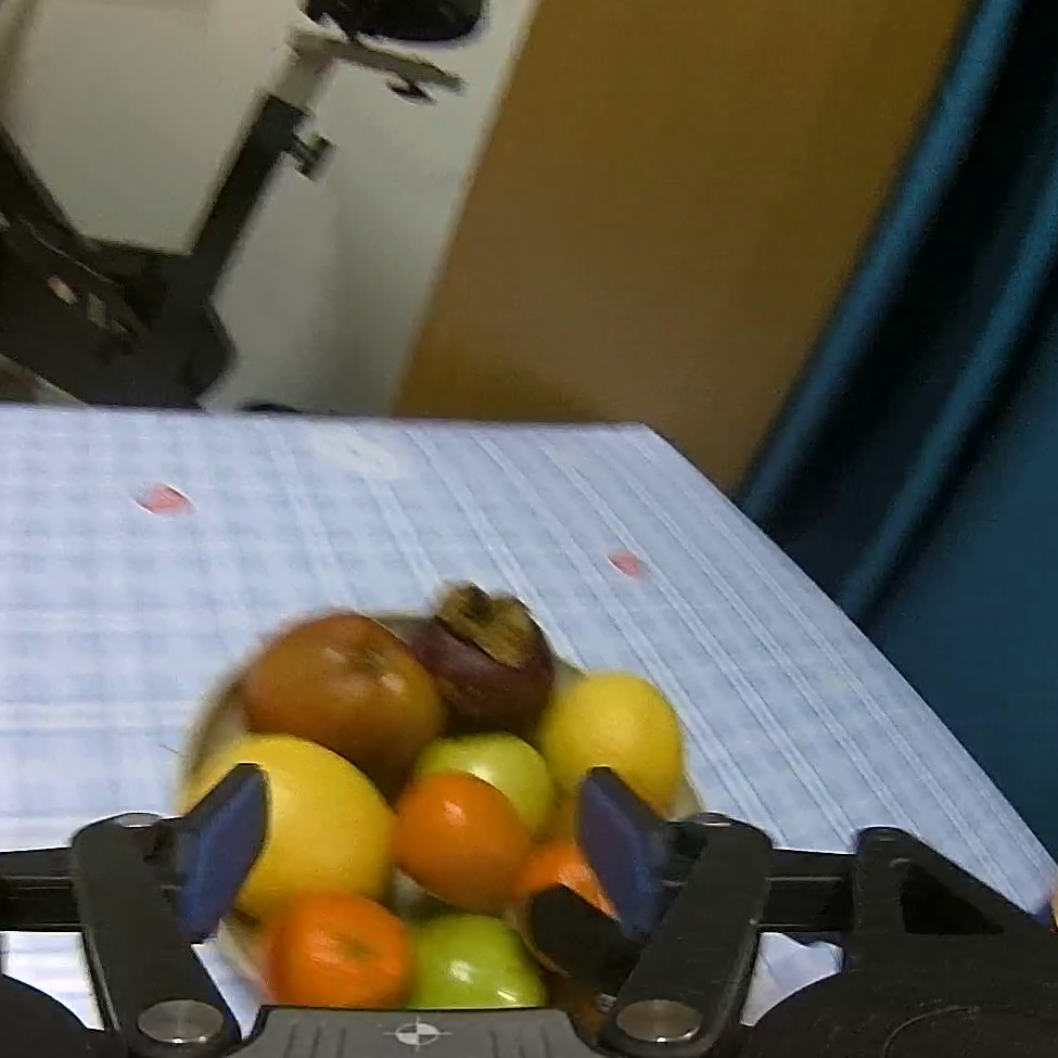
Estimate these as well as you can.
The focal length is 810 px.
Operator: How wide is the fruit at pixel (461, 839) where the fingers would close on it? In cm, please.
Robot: approx. 3.7 cm
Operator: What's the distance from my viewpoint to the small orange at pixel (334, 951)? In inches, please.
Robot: approx. 6.9 in
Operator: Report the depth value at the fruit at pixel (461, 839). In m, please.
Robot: approx. 0.208 m
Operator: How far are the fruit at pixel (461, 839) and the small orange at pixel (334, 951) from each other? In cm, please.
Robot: approx. 4.9 cm
